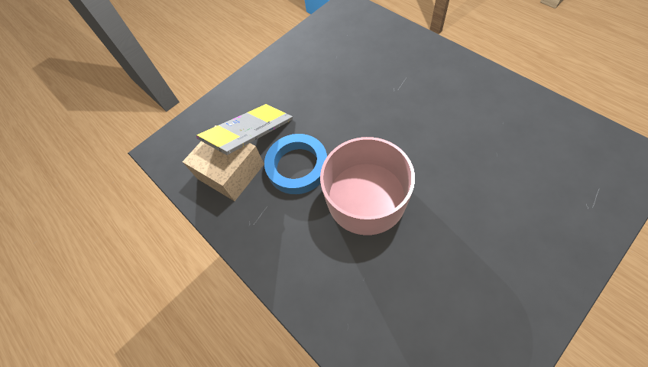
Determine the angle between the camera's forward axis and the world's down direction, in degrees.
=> 28°
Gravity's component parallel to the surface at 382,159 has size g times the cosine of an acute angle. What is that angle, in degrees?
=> 3°
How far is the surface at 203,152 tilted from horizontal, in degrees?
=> 0°
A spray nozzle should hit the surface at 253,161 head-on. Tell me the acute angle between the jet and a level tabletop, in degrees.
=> 0°
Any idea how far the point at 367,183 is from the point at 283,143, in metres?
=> 0.17 meters
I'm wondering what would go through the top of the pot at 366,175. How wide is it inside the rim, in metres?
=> 0.13 meters
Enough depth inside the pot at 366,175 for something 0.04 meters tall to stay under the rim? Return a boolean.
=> true
